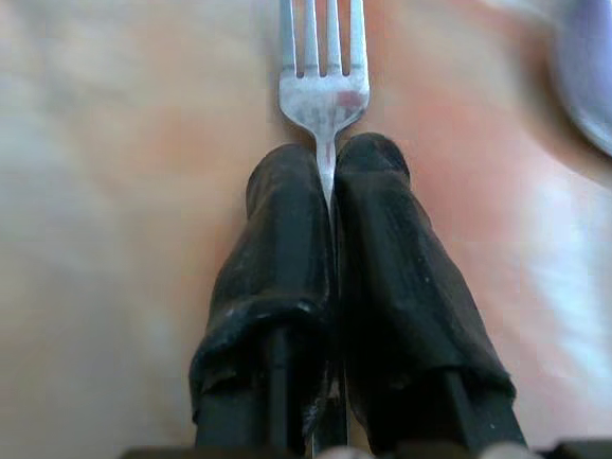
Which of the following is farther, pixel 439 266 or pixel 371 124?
pixel 371 124

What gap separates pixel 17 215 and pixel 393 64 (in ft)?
0.330

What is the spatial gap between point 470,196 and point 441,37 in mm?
49

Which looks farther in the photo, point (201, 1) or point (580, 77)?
point (201, 1)

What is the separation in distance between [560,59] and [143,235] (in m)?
0.109

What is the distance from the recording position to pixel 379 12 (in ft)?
0.382

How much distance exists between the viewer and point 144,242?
0.317 ft

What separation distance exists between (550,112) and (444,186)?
0.039m

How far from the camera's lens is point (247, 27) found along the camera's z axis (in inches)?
4.66

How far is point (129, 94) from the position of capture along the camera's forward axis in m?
0.114

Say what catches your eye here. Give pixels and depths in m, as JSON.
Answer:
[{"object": "silver fork", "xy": [323, 92], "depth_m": 0.110}]

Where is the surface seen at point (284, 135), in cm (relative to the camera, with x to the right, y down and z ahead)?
(-0.5, -2.4, 10.4)

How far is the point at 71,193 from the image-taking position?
0.103 m

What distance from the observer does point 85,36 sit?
12.4cm

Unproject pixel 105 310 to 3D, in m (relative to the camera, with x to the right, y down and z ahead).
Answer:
(-0.043, 0.017, 0.091)

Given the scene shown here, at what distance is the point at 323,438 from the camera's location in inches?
2.98

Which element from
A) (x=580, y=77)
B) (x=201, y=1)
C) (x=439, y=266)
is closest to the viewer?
(x=439, y=266)

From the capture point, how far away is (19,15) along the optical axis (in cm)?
12.9
